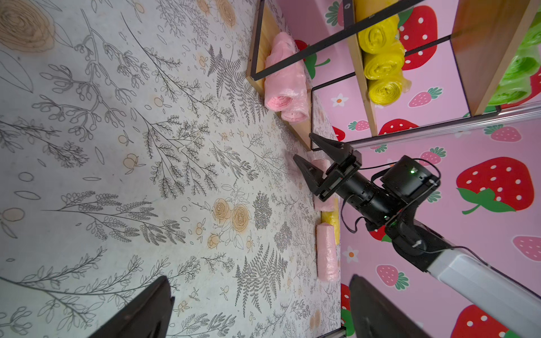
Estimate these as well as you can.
1. For a vector drawn from the pink trash-bag roll near (286, 82) to the yellow roll near (384, 64) in image coordinates, does its horizontal component point right or left?
Right.
2. Suppose the yellow roll near (384, 64) was accidentally set down in the pink trash-bag roll near (286, 82)'s spot. To return it, should it go right or left in this view?
Right.
